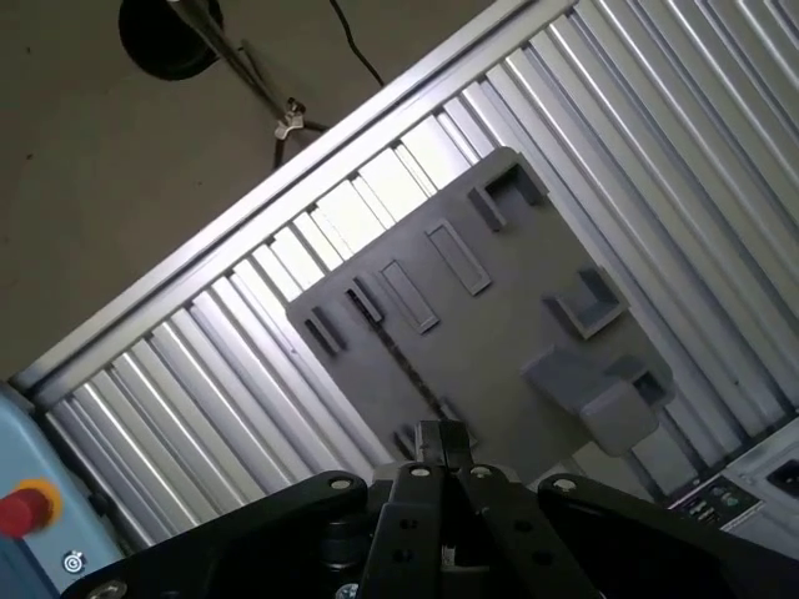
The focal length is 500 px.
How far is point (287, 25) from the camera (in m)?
1.104
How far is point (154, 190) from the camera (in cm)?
113.0
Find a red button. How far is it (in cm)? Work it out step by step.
Pixel: (26, 511)
Endpoints: (25, 489), (25, 534)
Span in pixels = 534 - 489 = 45 px
Actual span ≈ 2.9 cm
Depth = focal length × actual span / span in pixels = 500 × 2.9 / 45 = 32.2 cm
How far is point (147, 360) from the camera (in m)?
0.376
